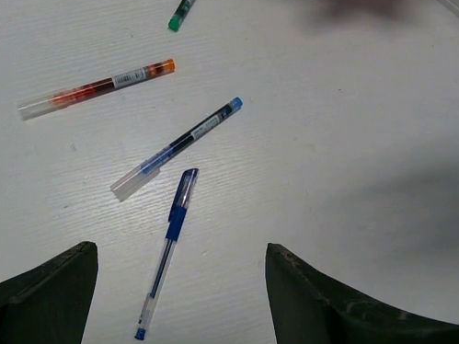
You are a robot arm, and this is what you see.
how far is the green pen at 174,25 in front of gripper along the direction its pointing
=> 10.5 inches.
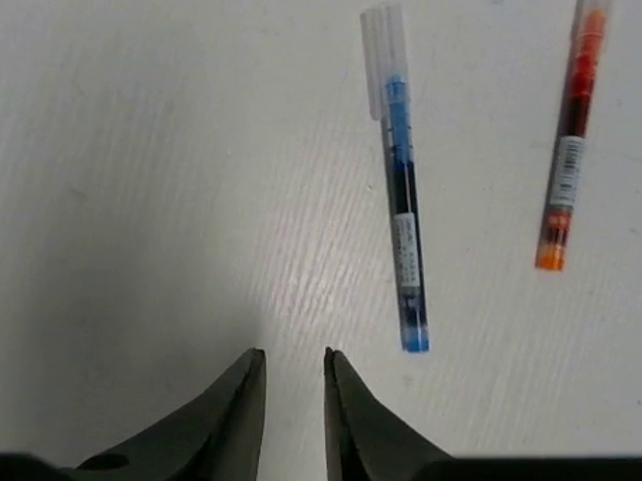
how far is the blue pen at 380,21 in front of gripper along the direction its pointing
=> 5.9 inches.
